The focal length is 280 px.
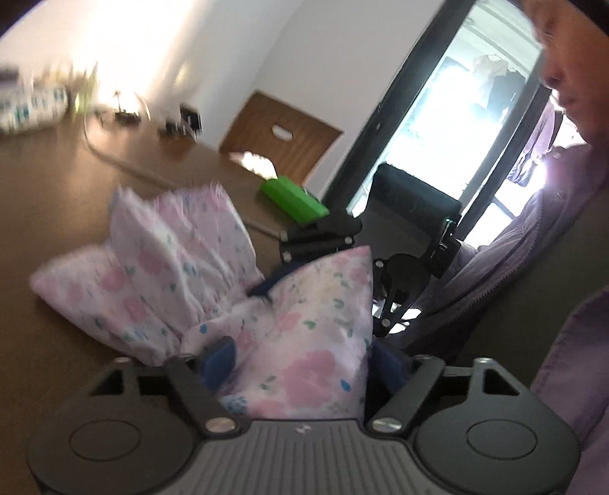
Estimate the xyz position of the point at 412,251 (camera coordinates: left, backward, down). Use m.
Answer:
(-0.103, -0.271, -0.025)

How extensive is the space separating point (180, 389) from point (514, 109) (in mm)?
1607

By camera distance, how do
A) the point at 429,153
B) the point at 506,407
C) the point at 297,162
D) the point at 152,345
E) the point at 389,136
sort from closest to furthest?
the point at 506,407 → the point at 152,345 → the point at 297,162 → the point at 389,136 → the point at 429,153

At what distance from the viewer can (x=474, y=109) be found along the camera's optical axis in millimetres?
1091

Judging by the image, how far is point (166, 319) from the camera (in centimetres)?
15.5

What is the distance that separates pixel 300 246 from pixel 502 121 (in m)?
1.44

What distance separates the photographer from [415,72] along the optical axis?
0.90m

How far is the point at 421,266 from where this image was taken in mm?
266

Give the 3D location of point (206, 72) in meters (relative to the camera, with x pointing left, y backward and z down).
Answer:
(0.378, -0.824, -0.763)

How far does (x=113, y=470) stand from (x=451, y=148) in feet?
4.95

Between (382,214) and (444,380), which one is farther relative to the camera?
(382,214)

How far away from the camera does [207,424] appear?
61mm

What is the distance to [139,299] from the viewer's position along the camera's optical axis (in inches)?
6.02

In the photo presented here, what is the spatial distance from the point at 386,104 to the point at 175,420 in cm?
123.3

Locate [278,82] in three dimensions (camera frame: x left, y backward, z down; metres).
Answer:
(0.130, -1.041, -0.847)

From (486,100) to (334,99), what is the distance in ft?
2.73

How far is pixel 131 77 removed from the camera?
574 mm

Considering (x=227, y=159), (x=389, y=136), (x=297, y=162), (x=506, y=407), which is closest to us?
(x=506, y=407)

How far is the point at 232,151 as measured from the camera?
907 millimetres

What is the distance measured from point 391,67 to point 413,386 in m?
1.25

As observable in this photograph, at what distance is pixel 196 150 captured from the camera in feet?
1.68

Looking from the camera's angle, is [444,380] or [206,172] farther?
[206,172]

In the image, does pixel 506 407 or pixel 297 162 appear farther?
pixel 297 162
